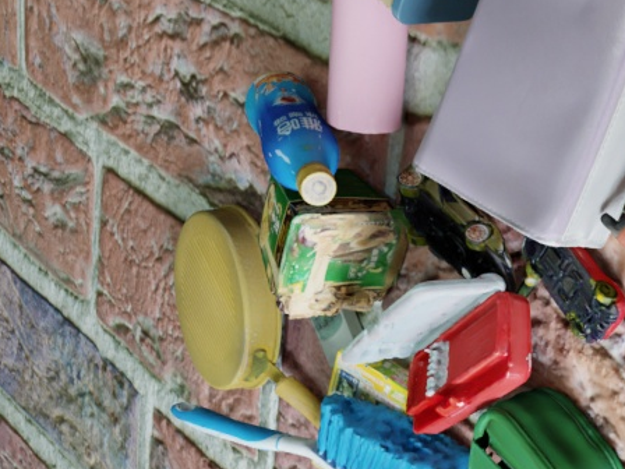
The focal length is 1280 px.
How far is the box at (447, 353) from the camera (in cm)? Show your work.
Edge pixels: (405, 412), (527, 300)
Real size ≈ 13.4 cm
Apparent size = √((527 - 405)² + (412 - 300)²) = 166 px
Distance = focal length × real size / apparent size = 1280 × 13.4 / 166 = 103.3 cm
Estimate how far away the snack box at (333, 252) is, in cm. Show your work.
Edge pixels: (338, 170), (337, 313)
Real size ≈ 12.9 cm
Apparent size = √((338 - 337)² + (313 - 170)²) = 143 px
Distance = focal length × real size / apparent size = 1280 × 12.9 / 143 = 115.5 cm
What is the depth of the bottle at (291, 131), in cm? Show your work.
Edge pixels: (269, 73), (324, 205)
Real size ≈ 12.5 cm
Apparent size = √((324 - 269)² + (205 - 73)²) = 143 px
Distance = focal length × real size / apparent size = 1280 × 12.5 / 143 = 111.9 cm
